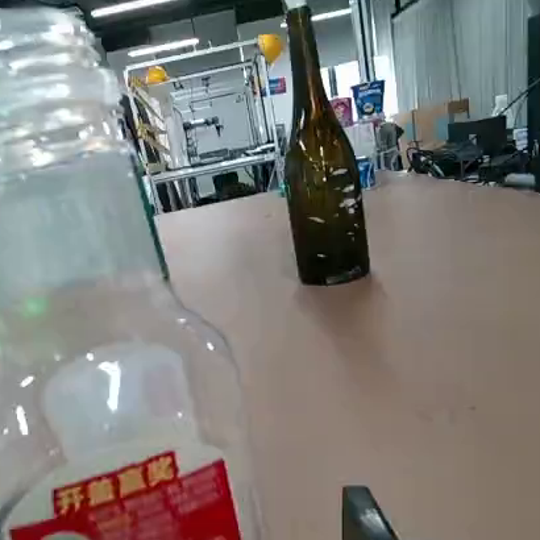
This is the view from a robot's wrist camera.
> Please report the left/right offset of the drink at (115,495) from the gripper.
Left 12mm.
